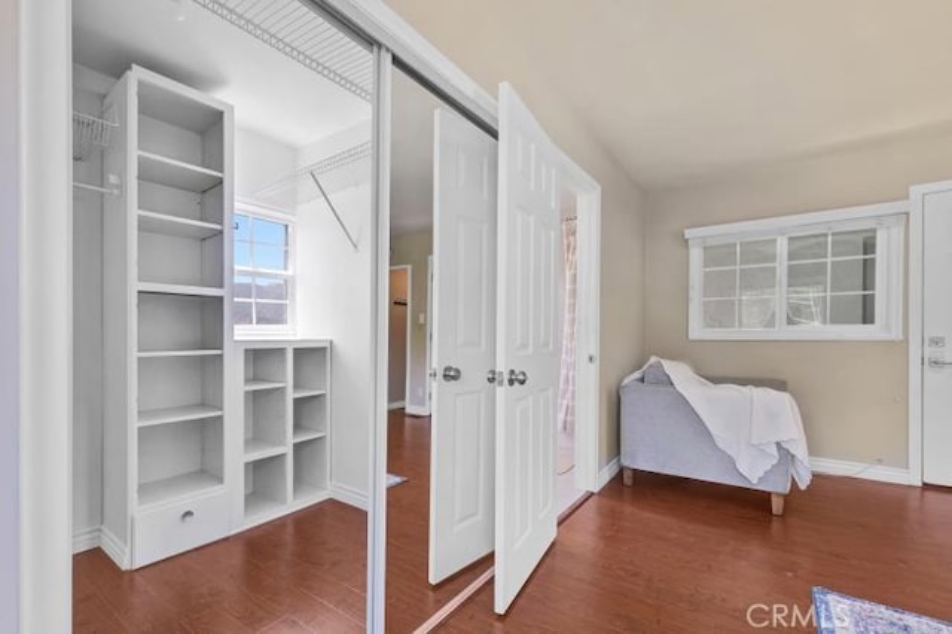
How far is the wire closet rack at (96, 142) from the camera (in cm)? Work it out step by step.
Opposite edges: (96, 116), (98, 193)
Physical span ≈ 17.1 cm
Span in the image = √((98 - 96)² + (193 - 116)²) = 77 px
Focal length ≈ 440 px
Distance from the camera = focal length · physical span / span in the image = 440 · 17.1 / 77 = 97.7 cm
